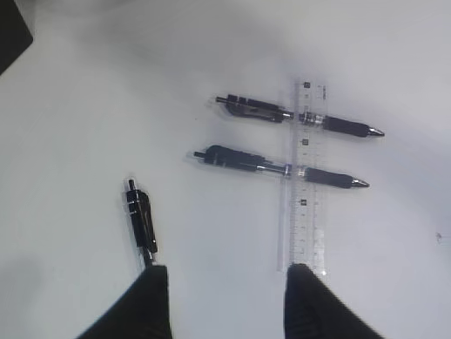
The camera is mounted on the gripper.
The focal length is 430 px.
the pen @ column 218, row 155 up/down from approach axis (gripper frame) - Down: 1.1 inches
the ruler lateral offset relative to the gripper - Right: 2.7 inches
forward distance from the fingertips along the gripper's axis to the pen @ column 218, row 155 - 8.7 inches
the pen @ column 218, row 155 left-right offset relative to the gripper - Left: 0.2 inches
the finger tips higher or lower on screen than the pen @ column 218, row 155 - Lower
